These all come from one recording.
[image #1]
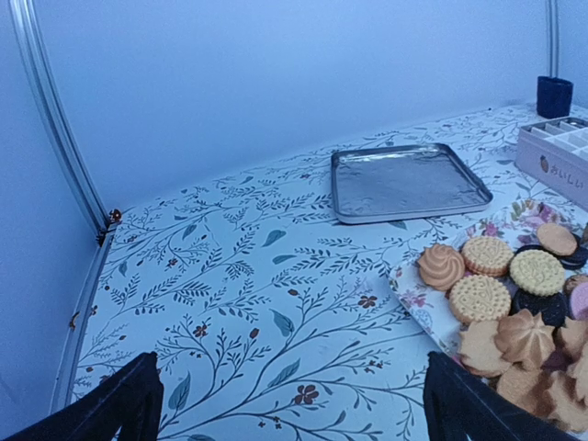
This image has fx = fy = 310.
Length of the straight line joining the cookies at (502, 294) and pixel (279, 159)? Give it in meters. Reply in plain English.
Just about 0.408 meters.
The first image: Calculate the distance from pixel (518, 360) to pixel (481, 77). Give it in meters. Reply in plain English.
~0.683 meters
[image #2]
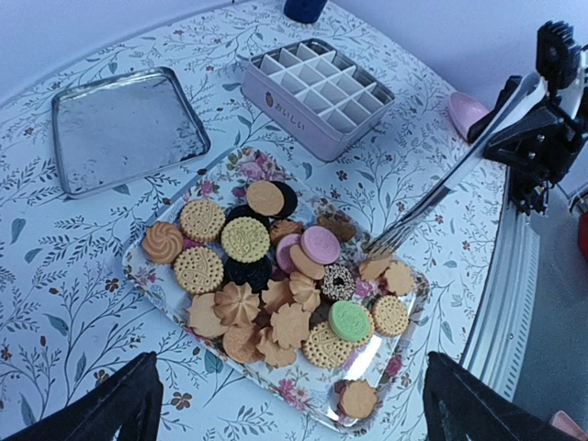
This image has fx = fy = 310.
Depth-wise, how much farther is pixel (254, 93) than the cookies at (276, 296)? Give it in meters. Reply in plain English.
0.131 meters.
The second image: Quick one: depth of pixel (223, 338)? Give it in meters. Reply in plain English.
Close to 0.261 meters.
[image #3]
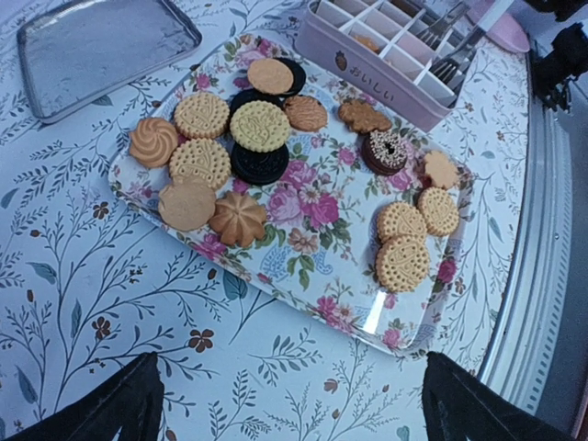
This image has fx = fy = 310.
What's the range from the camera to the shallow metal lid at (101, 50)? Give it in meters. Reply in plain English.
The camera is 0.254 meters from the shallow metal lid at (101, 50).
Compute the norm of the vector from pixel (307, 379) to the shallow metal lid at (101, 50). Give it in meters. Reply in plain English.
The distance is about 0.364 meters.
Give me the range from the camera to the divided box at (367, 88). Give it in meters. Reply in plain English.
Approximately 0.294 meters.
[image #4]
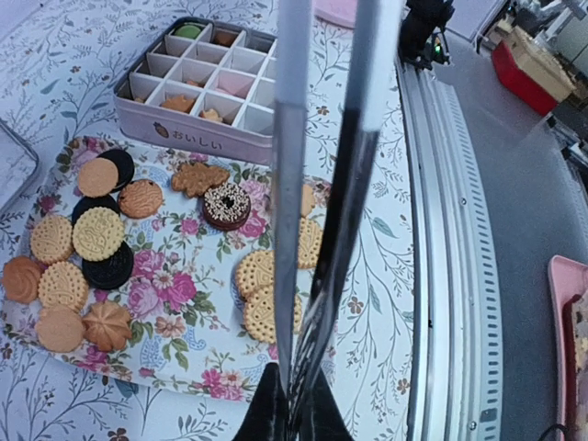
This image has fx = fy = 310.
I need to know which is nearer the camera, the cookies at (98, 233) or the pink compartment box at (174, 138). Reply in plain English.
The closer one is the cookies.
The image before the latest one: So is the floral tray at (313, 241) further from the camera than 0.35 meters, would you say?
no
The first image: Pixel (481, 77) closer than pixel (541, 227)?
no
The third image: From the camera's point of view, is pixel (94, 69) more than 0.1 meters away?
yes
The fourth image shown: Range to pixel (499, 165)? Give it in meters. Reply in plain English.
That's 0.442 meters.
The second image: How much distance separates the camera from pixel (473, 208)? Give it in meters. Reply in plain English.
Maybe 0.484 meters.
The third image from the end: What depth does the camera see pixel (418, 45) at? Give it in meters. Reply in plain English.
About 0.730 meters from the camera.
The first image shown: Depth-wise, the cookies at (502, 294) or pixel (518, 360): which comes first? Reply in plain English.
I'd say pixel (518, 360).
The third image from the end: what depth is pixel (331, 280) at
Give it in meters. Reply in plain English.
0.316 meters from the camera.
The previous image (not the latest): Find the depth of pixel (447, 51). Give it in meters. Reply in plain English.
About 0.310 meters.
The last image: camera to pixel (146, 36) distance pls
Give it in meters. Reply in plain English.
0.386 meters, roughly.
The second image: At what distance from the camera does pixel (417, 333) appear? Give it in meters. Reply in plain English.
Depth: 0.338 meters.
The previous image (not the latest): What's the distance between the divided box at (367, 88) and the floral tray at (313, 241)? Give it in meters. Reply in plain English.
Roughly 0.169 meters.
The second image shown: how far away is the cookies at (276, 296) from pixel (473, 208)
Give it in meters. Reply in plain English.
About 0.395 meters apart.
